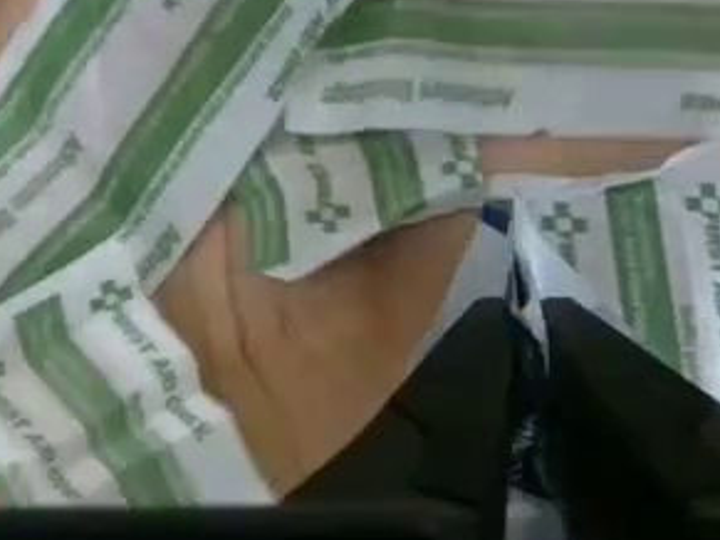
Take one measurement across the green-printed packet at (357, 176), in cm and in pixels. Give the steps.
Physical size ≈ 2.9 cm
Edge pixels: (246, 222), (457, 137)
Size in pixels = √((457 − 246)² + (222 − 137)²) = 227 px
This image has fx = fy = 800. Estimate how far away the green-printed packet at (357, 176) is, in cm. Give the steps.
Distance = focal length × physical size ÷ size in pixels = 800 × 2.9 ÷ 227 = 10.2 cm
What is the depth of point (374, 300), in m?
0.103
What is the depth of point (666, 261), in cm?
10.2
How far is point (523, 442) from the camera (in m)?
0.097
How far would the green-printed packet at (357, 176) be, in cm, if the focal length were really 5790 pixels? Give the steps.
Distance = focal length × physical size ÷ size in pixels = 5790 × 2.9 ÷ 227 = 74.0 cm
